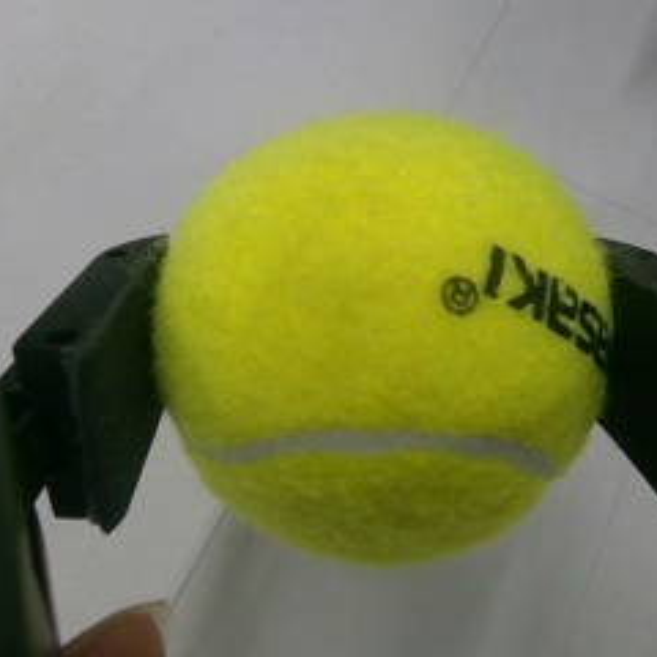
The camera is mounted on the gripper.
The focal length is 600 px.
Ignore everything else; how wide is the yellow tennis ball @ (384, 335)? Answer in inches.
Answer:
roughly 2.7 in
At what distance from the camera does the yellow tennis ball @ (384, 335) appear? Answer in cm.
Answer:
roughly 7.6 cm
